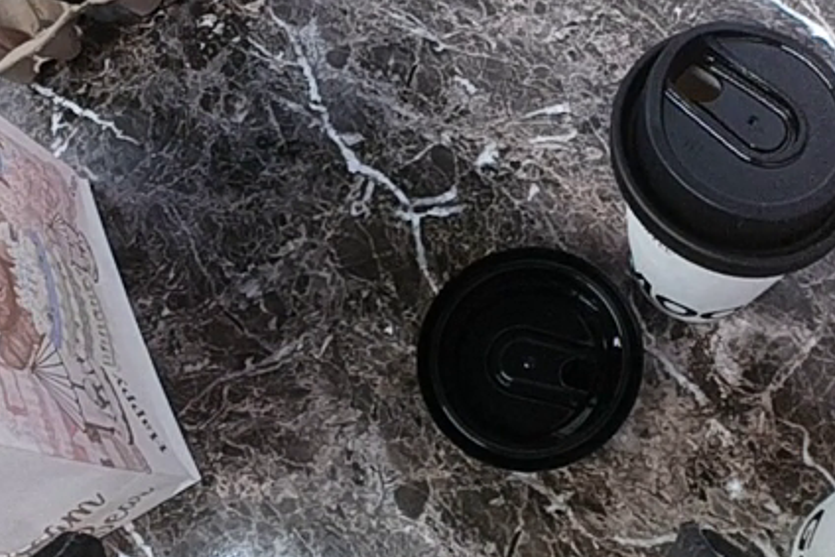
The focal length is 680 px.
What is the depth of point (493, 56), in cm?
36.0
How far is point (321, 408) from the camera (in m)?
0.308
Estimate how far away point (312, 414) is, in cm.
30.7
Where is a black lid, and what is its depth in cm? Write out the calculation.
Pixel: (530, 345)
Edge pixels: (418, 359), (641, 359)
Apparent size = 641 - 418 = 223 px
Real size ~ 8.8 cm
Depth = focal length * real size / apparent size = 680 * 8.8 / 223 = 26.8 cm
